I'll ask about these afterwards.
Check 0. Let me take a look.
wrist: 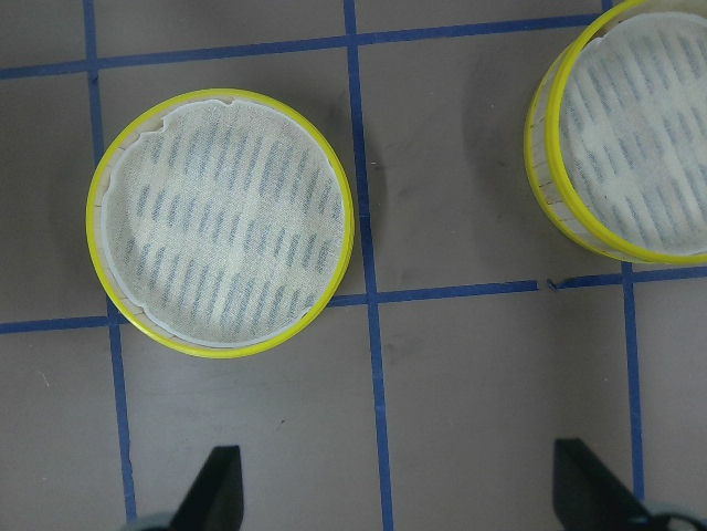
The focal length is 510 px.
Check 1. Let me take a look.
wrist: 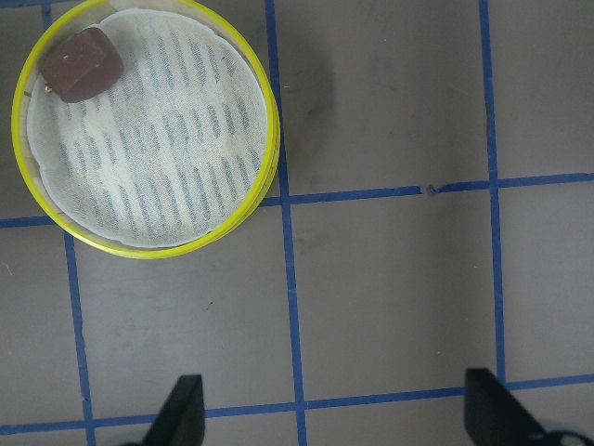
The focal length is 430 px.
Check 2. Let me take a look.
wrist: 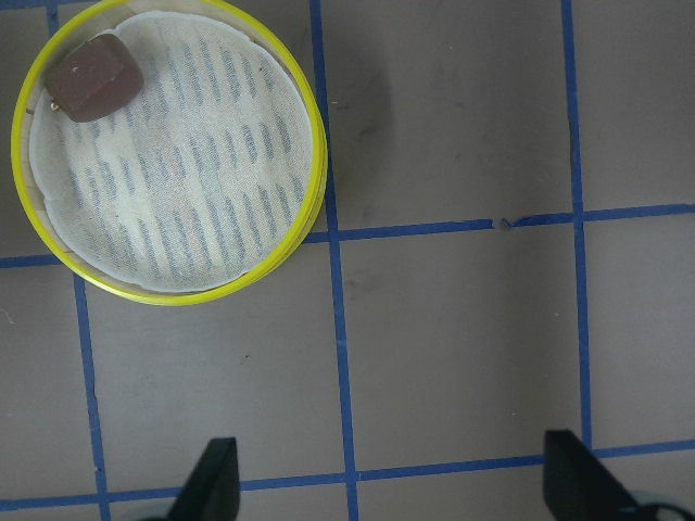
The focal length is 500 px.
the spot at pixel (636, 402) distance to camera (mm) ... 500
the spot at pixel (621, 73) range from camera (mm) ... 475
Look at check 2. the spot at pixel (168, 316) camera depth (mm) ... 480
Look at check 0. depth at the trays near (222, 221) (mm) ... 444
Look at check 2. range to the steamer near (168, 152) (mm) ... 405
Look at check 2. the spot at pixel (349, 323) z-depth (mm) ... 486
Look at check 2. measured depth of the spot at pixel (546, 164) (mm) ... 480
